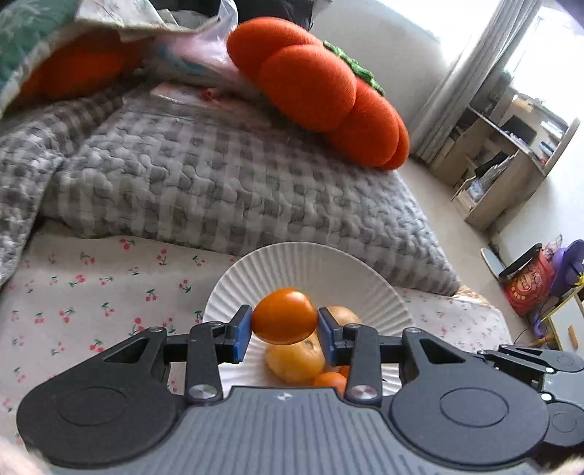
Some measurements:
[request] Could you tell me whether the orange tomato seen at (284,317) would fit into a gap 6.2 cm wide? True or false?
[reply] true
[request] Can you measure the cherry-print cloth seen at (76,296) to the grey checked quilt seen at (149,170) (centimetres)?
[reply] 13.9 cm
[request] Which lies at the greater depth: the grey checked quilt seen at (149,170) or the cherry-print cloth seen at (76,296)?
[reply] the grey checked quilt
